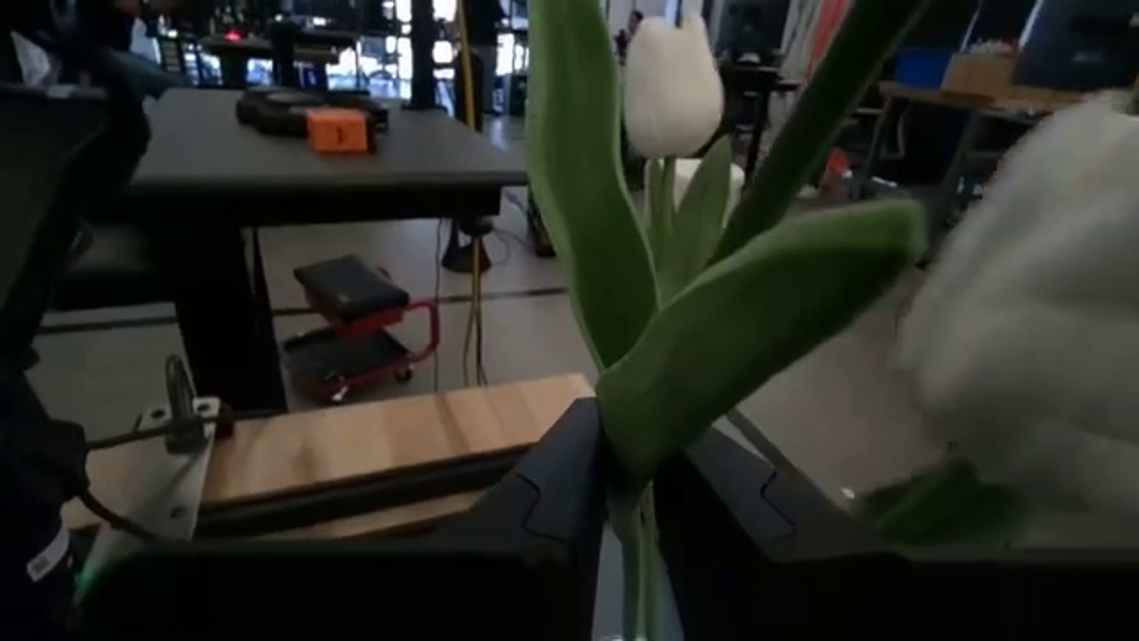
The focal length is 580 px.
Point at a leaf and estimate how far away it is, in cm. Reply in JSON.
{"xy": [780, 294], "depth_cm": 6.3}
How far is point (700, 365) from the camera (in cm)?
7.3
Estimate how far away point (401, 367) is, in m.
1.93
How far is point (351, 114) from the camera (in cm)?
70.3
